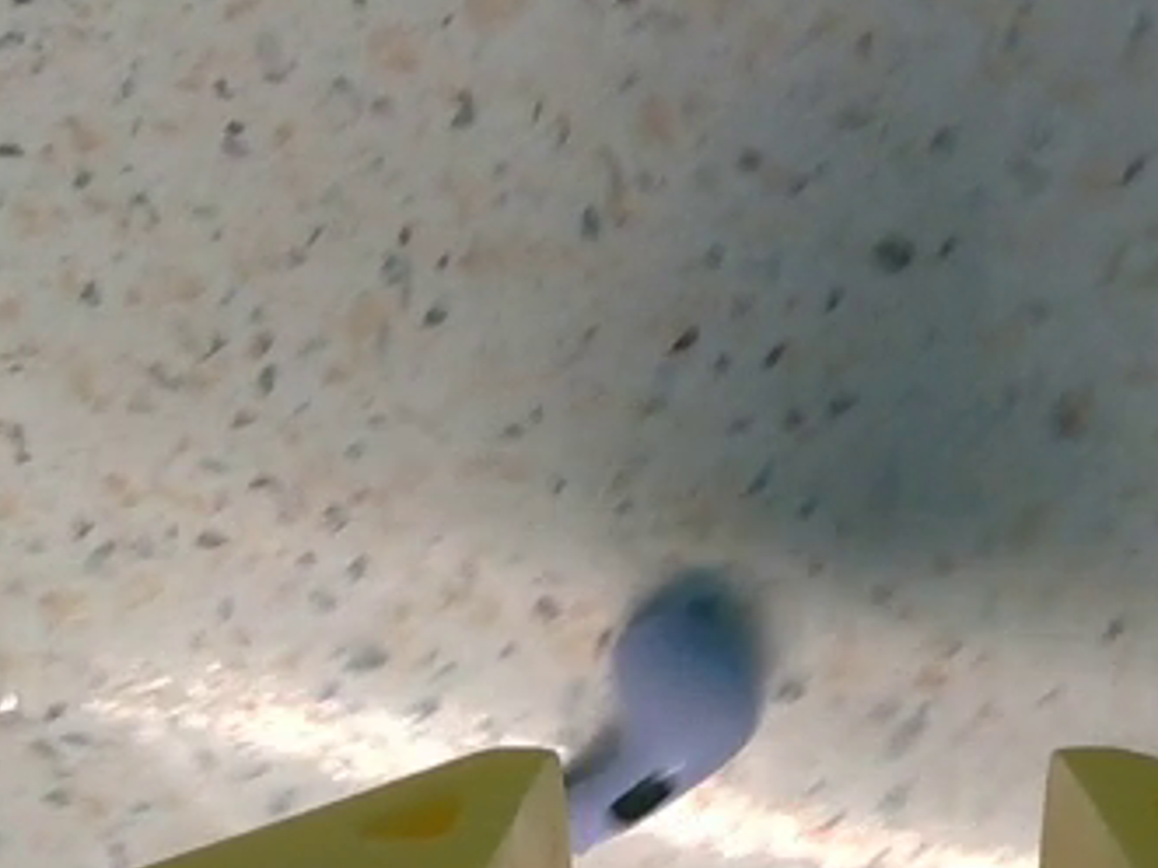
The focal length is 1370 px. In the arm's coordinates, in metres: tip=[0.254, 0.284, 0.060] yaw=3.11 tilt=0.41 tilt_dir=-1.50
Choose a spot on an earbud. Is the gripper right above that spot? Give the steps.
Earbud: pixel (680, 684)
Where the gripper would land: (825, 619)
Gap right in the image ≈ -0.015 m
Gap up in the image ≈ -0.005 m
Image right, in the arm's axes = (cos(yaw), sin(yaw)) = (cos(3.11), sin(3.11)) = (-1.000, 0.032)
Image up, in the arm's axes = (-sin(yaw), cos(yaw)) = (-0.032, -1.000)
Move = gap right × image right + gap up × image up = -0.015 × (-1.000, 0.032) + (-0.005) × (-0.032, -1.000) = (0.015, 0.005) m
Goal = tip + move = (0.254, 0.284) + (0.015, 0.005) = (0.269, 0.289) m
Distance to move = √(0.015² + 0.005²) = 0.016 m
Lined up (within 0.02 m)? 0.016 < 0.02, so yes
